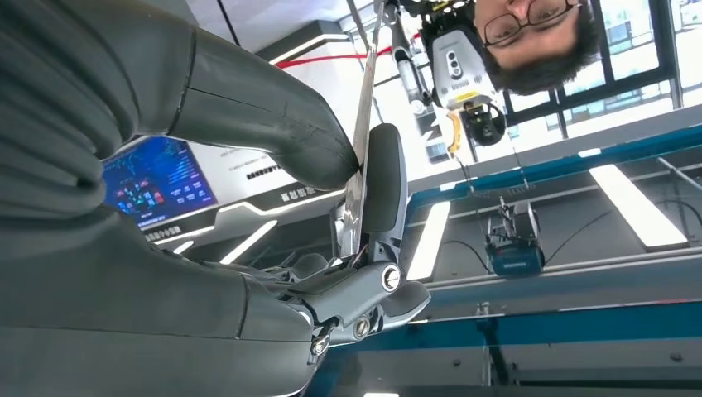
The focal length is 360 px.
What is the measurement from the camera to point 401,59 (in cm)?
185.9

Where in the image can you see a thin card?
[362,141]
